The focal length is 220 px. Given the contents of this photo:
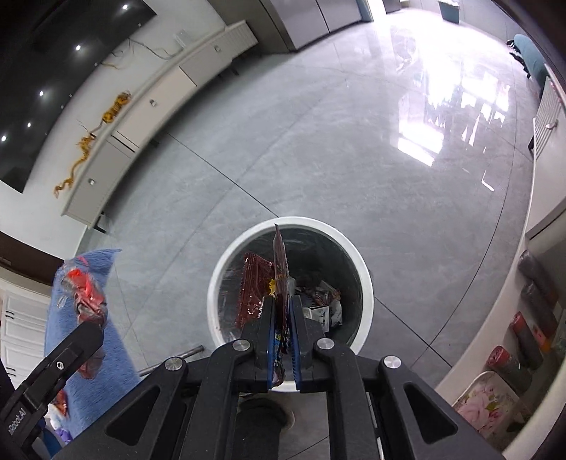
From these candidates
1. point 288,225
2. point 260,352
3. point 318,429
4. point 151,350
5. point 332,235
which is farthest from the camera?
point 151,350

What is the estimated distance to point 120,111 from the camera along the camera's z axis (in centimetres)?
91.5

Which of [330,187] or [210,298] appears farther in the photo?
[330,187]

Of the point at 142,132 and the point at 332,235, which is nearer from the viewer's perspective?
the point at 332,235

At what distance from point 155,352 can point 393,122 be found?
1.256 m

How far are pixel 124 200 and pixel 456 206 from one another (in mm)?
1773

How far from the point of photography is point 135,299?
2.730 ft

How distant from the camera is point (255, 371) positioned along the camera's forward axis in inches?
2.87

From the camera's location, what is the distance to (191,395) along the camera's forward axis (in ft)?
0.218

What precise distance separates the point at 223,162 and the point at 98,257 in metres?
0.674

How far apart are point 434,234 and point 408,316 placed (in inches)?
8.65

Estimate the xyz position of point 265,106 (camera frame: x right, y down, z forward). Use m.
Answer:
(-0.069, -0.687, 0.906)

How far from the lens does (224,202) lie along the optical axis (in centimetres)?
77.6

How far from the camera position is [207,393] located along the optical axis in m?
0.056

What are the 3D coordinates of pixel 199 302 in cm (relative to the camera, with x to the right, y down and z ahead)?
(-26.7, 18.4, 67.5)

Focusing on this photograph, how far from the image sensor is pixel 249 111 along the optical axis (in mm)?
943

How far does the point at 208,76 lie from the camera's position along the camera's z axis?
1.076 meters

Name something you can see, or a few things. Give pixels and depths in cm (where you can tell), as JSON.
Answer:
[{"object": "blue towel", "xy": [115, 366], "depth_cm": 21.0}, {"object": "flat dark red snack wrapper", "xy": [280, 258], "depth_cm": 12.4}, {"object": "round white trash bin", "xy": [364, 280], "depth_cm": 26.2}, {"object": "white curved table", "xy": [495, 318]}]
